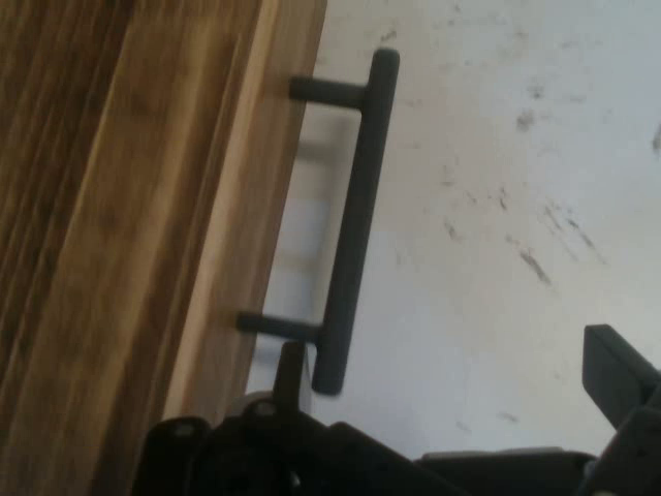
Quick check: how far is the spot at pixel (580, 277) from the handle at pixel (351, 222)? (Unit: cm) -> 14.8 cm
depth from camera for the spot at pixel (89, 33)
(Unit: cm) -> 26.5 cm
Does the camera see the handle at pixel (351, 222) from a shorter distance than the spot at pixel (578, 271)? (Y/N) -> Y
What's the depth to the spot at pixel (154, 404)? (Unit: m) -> 0.226 m
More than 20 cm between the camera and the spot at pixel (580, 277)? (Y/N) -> Y
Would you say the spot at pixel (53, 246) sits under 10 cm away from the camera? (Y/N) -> N
